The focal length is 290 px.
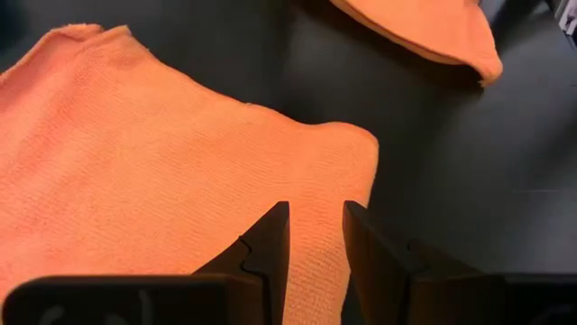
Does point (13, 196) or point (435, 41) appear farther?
point (435, 41)

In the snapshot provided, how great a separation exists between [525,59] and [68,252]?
15.86 inches

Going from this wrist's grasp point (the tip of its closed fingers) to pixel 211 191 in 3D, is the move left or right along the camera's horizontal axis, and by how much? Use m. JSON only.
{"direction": "left", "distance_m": 0.051}

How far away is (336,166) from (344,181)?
1.0 centimetres

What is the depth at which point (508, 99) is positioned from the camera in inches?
9.98

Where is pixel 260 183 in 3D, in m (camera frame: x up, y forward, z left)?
(-0.010, 0.156, 0.016)

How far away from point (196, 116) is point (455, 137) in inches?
7.31

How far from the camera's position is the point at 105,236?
135 mm

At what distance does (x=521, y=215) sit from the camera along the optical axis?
18.9 centimetres

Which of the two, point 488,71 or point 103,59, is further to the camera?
point 488,71

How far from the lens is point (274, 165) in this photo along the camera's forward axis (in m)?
0.162

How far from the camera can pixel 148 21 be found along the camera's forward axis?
230mm

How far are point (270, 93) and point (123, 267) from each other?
14.0 cm

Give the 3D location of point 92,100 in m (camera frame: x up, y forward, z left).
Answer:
(0.037, 0.164, 0.113)

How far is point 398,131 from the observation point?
0.693ft

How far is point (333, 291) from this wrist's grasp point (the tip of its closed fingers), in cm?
4.7

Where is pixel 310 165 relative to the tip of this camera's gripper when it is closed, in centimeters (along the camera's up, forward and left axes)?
(1.9, 5.4, -0.1)

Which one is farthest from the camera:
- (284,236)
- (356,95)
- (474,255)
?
(356,95)

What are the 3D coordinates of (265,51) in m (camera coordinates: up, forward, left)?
(0.092, 0.234, 0.020)

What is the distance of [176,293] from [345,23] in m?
0.288

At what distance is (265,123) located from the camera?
177mm

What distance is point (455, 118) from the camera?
0.749 feet

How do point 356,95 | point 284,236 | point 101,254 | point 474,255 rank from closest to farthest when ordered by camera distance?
point 284,236 → point 101,254 → point 474,255 → point 356,95

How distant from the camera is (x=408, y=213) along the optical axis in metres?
0.176

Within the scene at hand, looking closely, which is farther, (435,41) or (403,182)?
(435,41)

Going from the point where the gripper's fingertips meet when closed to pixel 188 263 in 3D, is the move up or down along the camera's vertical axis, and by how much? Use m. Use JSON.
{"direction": "down", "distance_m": 0.026}

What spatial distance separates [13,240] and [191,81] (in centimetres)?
12.1
